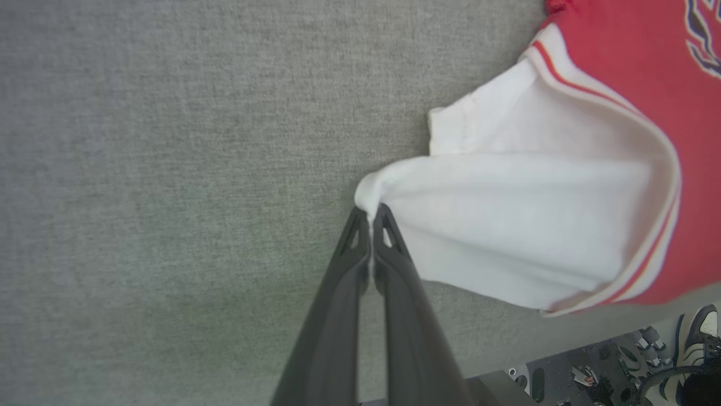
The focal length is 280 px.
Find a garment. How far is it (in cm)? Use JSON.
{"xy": [554, 220], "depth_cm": 11.4}
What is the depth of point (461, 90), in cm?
11.0
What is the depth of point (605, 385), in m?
0.407
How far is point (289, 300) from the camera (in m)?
0.113
